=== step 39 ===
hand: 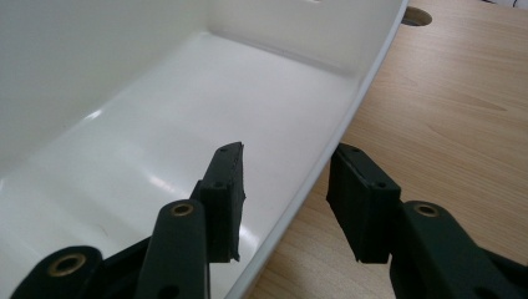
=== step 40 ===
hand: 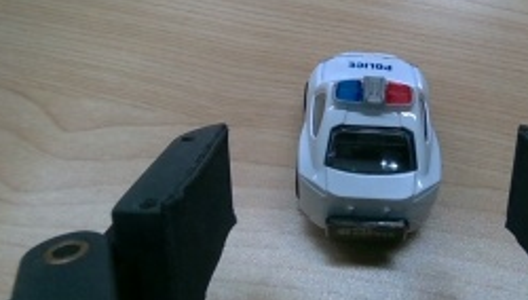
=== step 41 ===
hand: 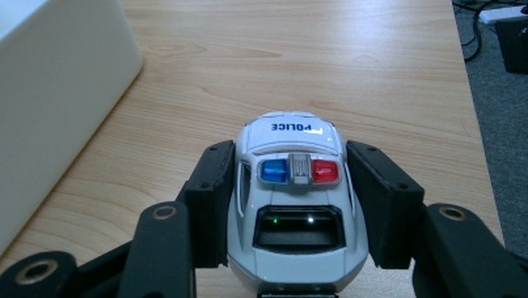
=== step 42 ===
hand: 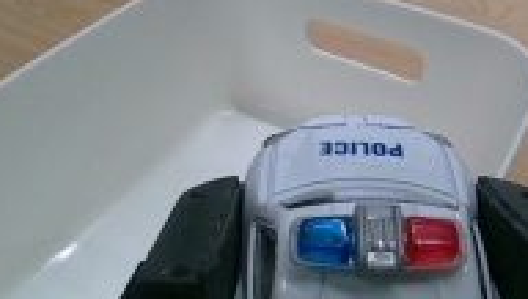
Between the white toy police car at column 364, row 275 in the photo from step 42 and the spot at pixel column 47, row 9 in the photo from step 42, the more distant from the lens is the spot at pixel column 47, row 9 in the photo from step 42.
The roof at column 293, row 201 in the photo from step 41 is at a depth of 0.07m.
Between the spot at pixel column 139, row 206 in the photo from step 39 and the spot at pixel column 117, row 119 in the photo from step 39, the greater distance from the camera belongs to the spot at pixel column 117, row 119 in the photo from step 39.
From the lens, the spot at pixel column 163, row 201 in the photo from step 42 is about 0.33m away.
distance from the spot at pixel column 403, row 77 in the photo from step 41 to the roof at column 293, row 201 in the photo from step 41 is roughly 0.20m
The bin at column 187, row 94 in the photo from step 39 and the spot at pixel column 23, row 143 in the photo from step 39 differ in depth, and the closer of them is the spot at pixel column 23, row 143 in the photo from step 39.
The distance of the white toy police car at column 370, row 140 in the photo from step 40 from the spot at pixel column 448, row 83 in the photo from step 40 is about 0.06m.
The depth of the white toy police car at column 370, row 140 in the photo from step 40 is 0.12m.
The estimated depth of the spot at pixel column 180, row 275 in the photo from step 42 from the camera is 0.07m.
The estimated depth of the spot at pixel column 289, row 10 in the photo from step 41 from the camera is 0.29m.
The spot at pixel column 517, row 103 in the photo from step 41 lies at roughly 0.96m from the camera.
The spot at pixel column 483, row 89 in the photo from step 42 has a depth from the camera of 0.28m.
